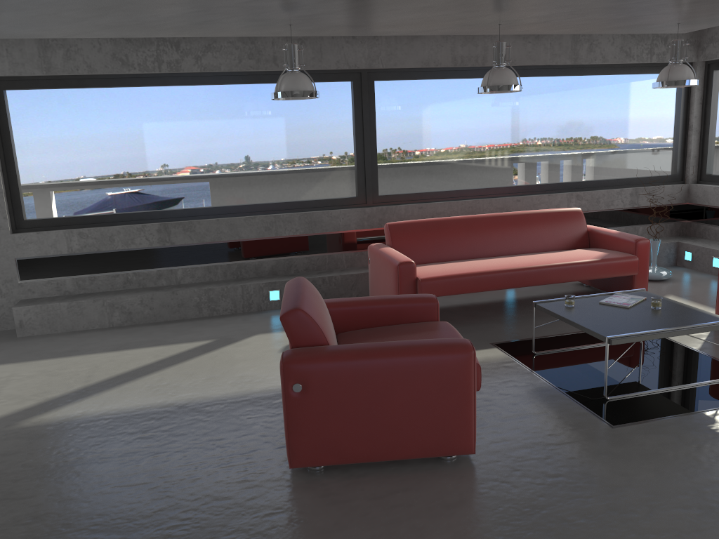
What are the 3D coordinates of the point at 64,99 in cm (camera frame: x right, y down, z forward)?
(-291, -168, 615)

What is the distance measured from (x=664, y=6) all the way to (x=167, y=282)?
522cm

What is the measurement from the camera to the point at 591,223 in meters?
7.72

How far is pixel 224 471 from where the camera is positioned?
3418mm

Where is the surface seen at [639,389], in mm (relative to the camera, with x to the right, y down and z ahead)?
(1905, 815, 4240)

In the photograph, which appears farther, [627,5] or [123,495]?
[627,5]

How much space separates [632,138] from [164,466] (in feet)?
22.3

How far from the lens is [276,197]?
22.5ft

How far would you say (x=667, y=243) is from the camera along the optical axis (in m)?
7.67

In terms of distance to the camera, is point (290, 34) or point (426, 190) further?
point (426, 190)

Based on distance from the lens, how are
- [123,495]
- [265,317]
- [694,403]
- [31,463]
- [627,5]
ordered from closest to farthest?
[123,495] → [31,463] → [694,403] → [627,5] → [265,317]

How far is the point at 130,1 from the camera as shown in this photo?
3.83 meters

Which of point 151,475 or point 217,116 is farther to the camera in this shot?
point 217,116

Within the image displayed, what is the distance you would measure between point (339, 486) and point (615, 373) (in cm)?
239

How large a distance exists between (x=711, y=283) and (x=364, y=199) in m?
3.95

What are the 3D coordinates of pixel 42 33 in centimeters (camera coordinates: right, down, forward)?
(-243, -181, 478)

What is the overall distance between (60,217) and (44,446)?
322 cm

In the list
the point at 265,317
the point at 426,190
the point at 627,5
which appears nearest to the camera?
the point at 627,5

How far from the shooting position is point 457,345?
3.29m

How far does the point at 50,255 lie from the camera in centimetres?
625

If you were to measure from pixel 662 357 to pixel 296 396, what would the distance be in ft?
10.1

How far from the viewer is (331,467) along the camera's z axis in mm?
3419

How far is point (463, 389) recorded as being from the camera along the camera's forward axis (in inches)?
130
